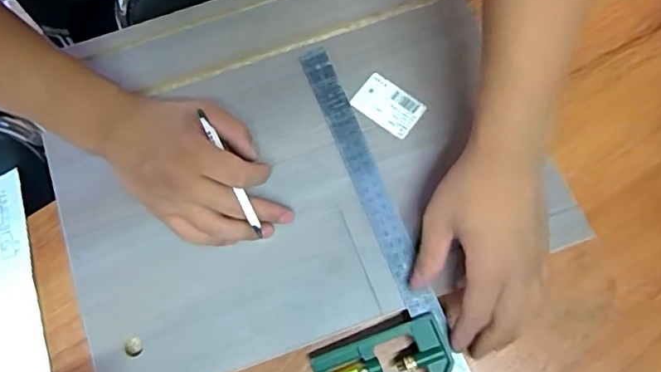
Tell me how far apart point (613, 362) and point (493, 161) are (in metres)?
0.213

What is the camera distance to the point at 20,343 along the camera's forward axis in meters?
0.418

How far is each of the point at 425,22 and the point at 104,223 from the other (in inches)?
13.81

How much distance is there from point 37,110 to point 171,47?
0.512 feet

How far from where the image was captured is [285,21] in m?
0.509

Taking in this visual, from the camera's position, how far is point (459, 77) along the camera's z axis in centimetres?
49.6

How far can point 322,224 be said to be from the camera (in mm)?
457

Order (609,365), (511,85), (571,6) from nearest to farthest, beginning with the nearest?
(571,6), (511,85), (609,365)

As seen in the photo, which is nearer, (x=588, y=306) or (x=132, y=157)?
(x=132, y=157)

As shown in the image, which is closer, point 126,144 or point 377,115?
point 126,144

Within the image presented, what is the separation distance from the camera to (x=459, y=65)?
50.1 centimetres

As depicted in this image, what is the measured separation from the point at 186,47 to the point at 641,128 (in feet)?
1.393

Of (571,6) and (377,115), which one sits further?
(377,115)

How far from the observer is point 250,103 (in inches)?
19.39

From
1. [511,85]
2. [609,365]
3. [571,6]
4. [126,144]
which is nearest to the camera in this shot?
[571,6]

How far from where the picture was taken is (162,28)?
1.636 ft

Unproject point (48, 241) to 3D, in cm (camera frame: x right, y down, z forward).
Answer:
(-25.1, 4.9, 45.3)

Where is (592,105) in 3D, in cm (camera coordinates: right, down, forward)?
(23.9, -7.5, 51.7)

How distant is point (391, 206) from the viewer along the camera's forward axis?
454 mm

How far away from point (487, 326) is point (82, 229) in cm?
33.3

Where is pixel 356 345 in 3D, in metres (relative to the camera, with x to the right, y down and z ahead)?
(0.019, 0.125, 0.431)

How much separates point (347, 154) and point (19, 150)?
301 millimetres

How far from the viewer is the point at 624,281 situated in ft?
1.541
